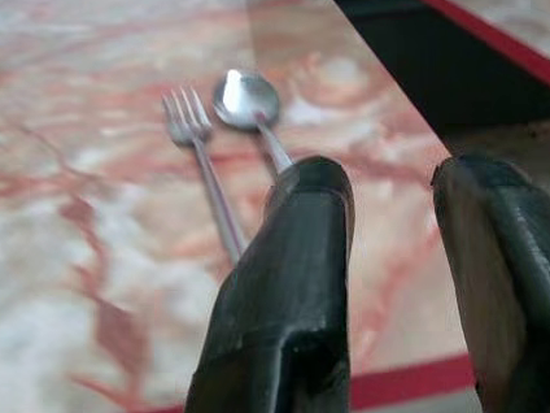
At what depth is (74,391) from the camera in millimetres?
203

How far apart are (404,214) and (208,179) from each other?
0.112 metres

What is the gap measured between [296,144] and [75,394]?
0.178 metres

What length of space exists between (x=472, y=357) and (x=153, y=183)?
0.821 ft

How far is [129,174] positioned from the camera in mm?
317

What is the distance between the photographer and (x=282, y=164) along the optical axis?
0.296m

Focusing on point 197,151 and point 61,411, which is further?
point 197,151

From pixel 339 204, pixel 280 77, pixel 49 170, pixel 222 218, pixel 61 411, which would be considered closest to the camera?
pixel 339 204

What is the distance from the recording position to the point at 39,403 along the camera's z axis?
20.1cm

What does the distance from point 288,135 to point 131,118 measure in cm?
12.6

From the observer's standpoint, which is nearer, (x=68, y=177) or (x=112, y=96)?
(x=68, y=177)

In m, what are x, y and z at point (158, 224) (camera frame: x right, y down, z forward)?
(-0.059, 0.009, 0.275)

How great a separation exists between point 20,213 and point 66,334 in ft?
0.335

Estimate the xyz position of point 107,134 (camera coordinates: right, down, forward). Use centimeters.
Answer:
(-11.4, -4.9, 36.5)

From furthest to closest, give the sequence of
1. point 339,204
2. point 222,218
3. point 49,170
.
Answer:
point 49,170 > point 222,218 > point 339,204

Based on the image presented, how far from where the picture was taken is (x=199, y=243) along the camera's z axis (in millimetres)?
259

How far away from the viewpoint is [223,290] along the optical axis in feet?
0.233

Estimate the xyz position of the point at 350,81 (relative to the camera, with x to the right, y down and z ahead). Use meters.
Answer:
(0.058, -0.095, 0.390)

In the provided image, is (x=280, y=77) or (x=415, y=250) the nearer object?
(x=415, y=250)

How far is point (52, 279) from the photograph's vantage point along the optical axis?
255 millimetres

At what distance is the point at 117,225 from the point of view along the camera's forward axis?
0.280 m

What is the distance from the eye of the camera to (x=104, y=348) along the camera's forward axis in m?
0.218

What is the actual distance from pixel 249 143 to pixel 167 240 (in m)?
0.092
